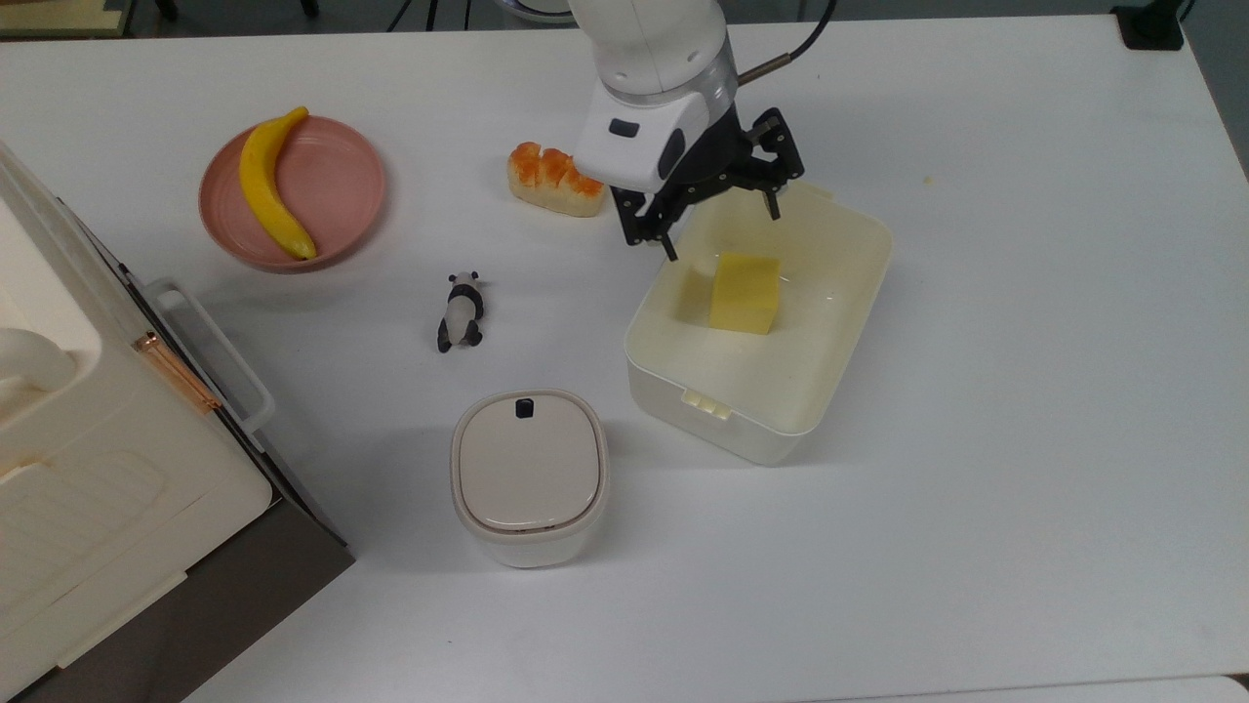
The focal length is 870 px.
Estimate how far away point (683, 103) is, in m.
0.546
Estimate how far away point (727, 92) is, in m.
0.573
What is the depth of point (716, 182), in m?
0.675
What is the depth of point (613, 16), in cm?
49.3
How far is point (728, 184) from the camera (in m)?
0.668
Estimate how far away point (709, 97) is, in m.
0.560
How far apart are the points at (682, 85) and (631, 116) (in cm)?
3.8
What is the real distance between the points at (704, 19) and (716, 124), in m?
0.087
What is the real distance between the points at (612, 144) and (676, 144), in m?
0.041
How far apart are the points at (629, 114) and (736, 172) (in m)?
0.125
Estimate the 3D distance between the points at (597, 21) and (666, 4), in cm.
4.2
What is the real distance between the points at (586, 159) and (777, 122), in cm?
17.0
